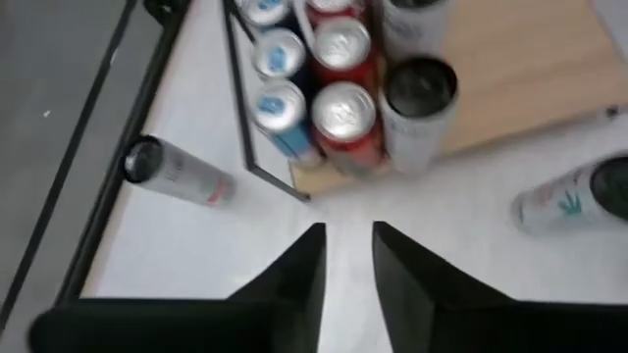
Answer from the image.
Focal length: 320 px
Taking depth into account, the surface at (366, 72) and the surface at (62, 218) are 1854 mm apart.
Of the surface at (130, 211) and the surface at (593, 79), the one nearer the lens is the surface at (593, 79).
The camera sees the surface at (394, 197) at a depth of 416 mm.
